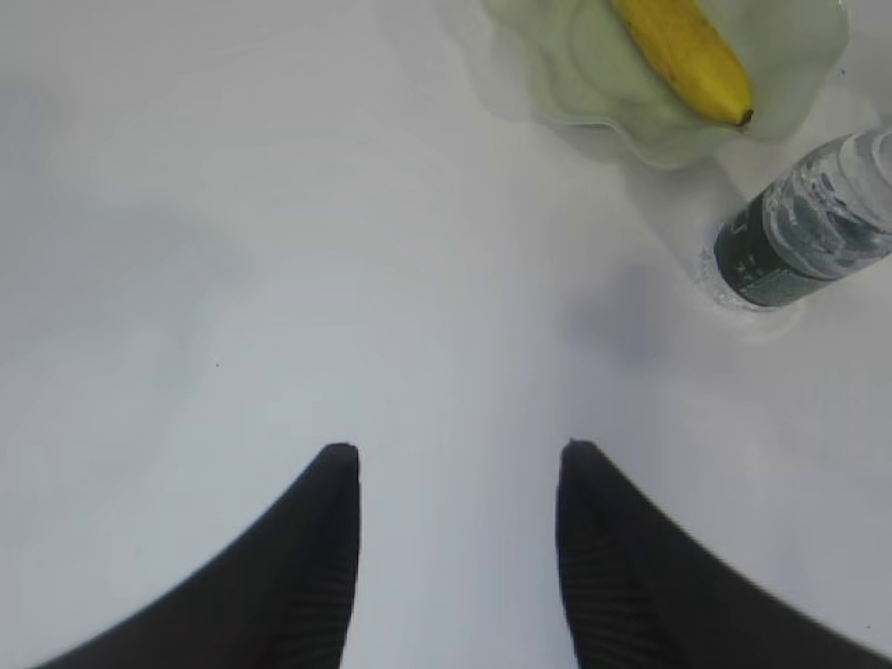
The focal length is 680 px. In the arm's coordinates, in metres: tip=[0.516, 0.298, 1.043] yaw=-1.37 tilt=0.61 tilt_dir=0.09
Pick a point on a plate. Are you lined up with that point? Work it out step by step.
Plate: at (558, 71)
Going straight down, the gripper lands at: (415, 481)
Offset right in the picture ≈ 0.088 m
Offset up in the picture ≈ 0.261 m
Picture right, in the arm's axes = (cos(yaw), sin(yaw)) = (cos(-1.37), sin(-1.37)) = (0.199, -0.980)
Picture up, in the arm's axes = (-sin(yaw), cos(yaw)) = (0.980, 0.199)
Move = offset right × picture right + offset up × picture up = 0.088 × (0.199, -0.980) + 0.261 × (0.980, 0.199) = (0.273, -0.034) m
Goal = tip + move = (0.516, 0.298) + (0.273, -0.034) = (0.789, 0.264) m
Length of the move = √(0.273² + (-0.034)²) = 0.275 m
Lined up (within 0.02 m)? 0.275 ≥ 0.02, so no
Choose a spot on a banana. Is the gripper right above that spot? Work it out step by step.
Banana: at (683, 57)
Going straight down, the gripper lands at: (415, 481)
Offset right in the picture ≈ 0.155 m
Offset up in the picture ≈ 0.249 m
Picture right, in the arm's axes = (cos(yaw), sin(yaw)) = (cos(-1.37), sin(-1.37)) = (0.199, -0.980)
Picture up, in the arm's axes = (-sin(yaw), cos(yaw)) = (0.980, 0.199)
Move = offset right × picture right + offset up × picture up = 0.155 × (0.199, -0.980) + 0.249 × (0.980, 0.199) = (0.275, -0.102) m
Goal = tip + move = (0.516, 0.298) + (0.275, -0.102) = (0.791, 0.196) m
Length of the move = √(0.275² + (-0.102)²) = 0.293 m
Lined up (within 0.02 m)? 0.293 ≥ 0.02, so no
